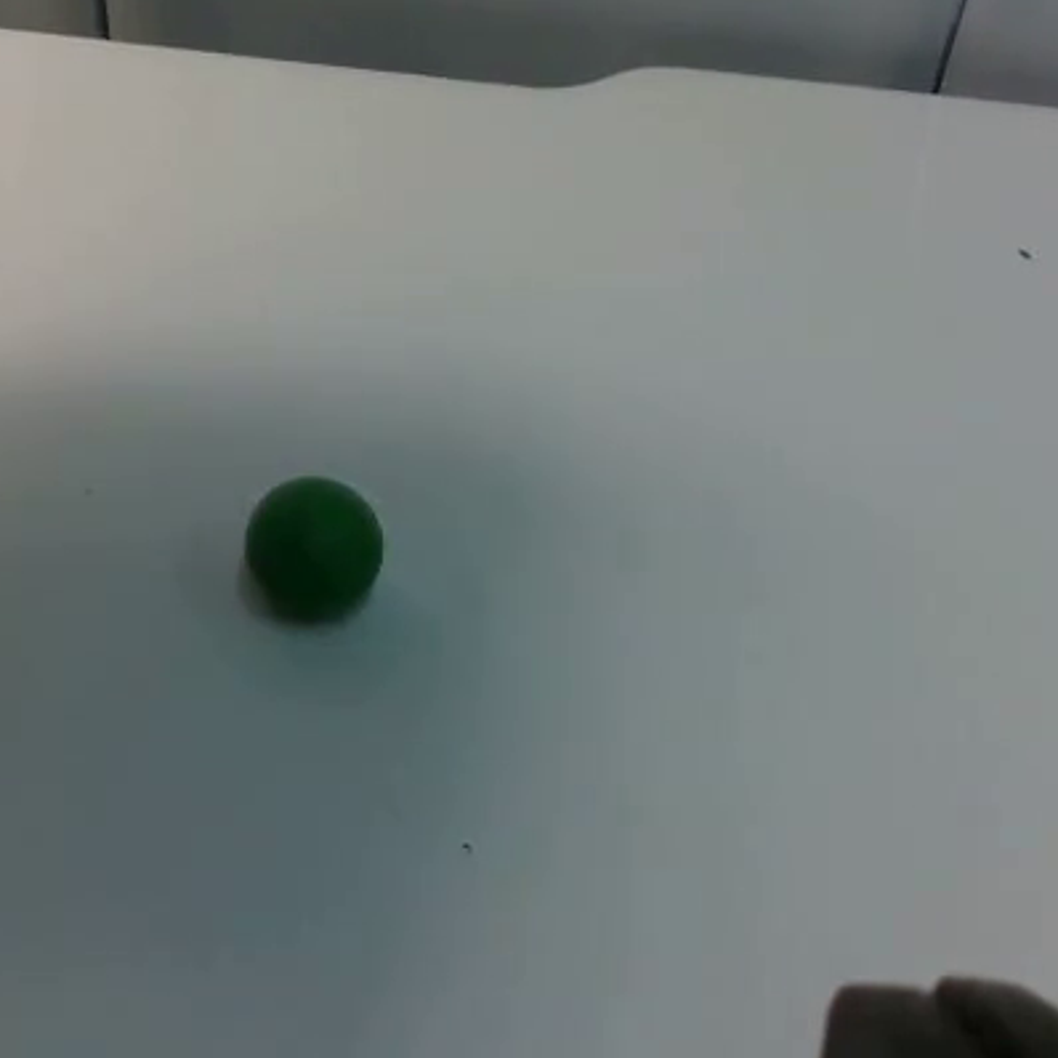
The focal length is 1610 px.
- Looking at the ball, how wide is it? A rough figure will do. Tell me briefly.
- Roughly 43 mm.
